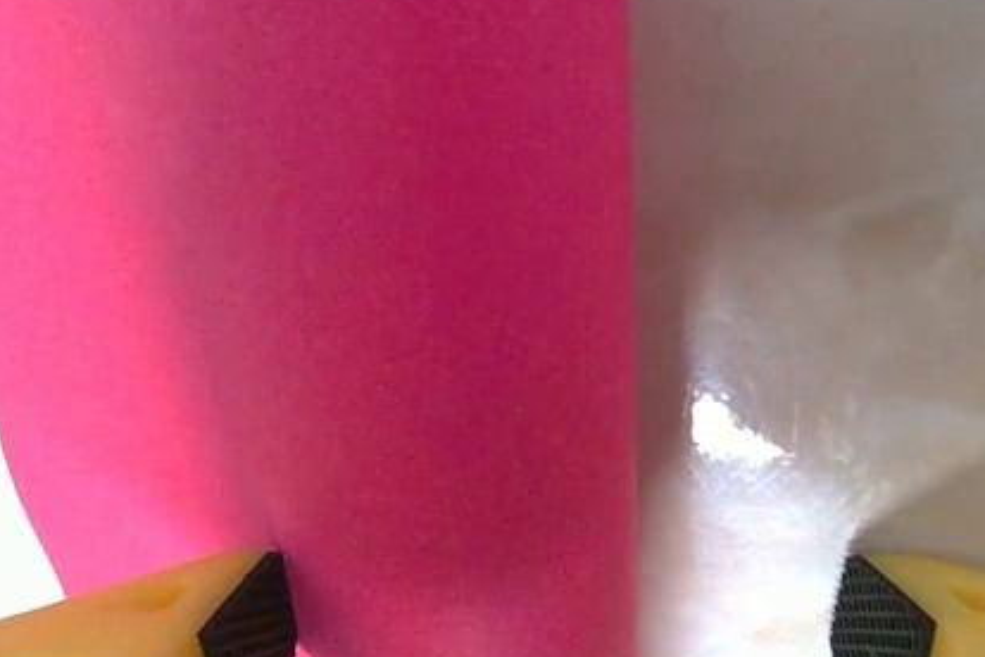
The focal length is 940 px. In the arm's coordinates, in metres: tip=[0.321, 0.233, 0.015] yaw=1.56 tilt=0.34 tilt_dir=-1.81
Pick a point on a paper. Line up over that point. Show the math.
Paper: pixel (279, 134)
Spot straight below the gripper: (578, 582)
Gap right in the image ≈ -0.027 m
Gap up in the image ≈ 0.045 m
Image right, in the arm's axes = (cos(yaw), sin(yaw)) = (cos(1.56), sin(1.56)) = (0.011, 1.000)
Image up, in the arm's axes = (-sin(yaw), cos(yaw)) = (-1.000, 0.011)
Move = gap right × image right + gap up × image up = -0.027 × (0.011, 1.000) + 0.045 × (-1.000, 0.011) = (-0.045, -0.027) m
Goal = tip + move = (0.321, 0.233) + (-0.045, -0.027) = (0.276, 0.206) m
Length of the move = √((-0.045)² + (-0.027)²) = 0.052 m
Already lined up (within 0.02 m)? 0.052 ≥ 0.02, so no
